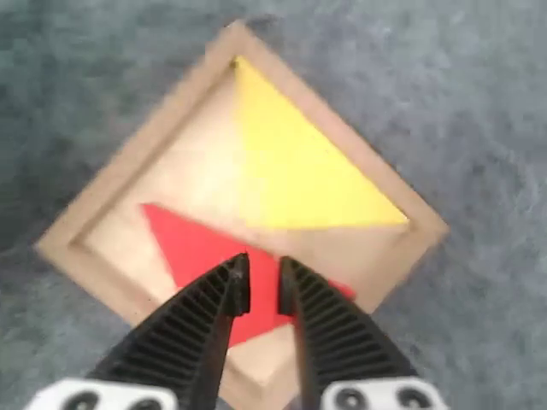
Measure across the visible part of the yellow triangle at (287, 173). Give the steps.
Physical size ~ 4.8 cm
Edge pixels: (244, 217), (324, 137)
Apparent size = sqrt((324 - 244)**2 + (217 - 137)**2) = 113 px
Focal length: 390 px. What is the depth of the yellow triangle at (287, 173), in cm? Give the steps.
Depth = focal length * physical size / apparent size = 390 * 4.8 / 113 = 16.6 cm
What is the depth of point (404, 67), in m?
0.168
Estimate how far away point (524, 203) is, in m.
0.179
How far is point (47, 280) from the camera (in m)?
0.161
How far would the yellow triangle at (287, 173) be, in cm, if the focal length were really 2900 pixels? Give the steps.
Depth = focal length * physical size / apparent size = 2900 * 4.8 / 113 = 123.2 cm
